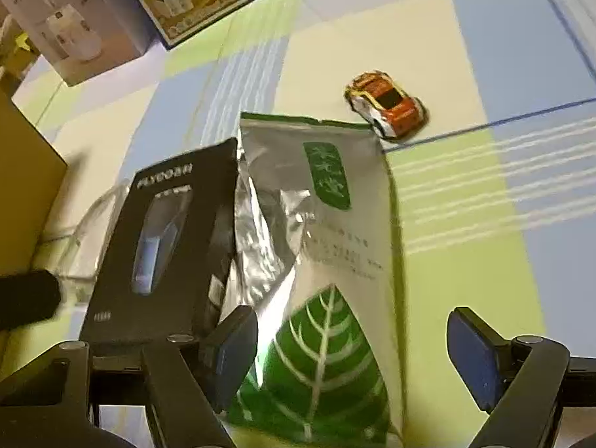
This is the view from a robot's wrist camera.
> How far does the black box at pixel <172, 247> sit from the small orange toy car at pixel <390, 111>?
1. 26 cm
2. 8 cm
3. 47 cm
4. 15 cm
4
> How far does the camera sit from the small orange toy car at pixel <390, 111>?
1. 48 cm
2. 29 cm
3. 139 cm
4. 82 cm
2
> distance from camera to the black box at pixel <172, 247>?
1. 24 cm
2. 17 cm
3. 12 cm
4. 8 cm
1
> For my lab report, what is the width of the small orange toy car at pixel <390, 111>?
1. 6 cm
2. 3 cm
2
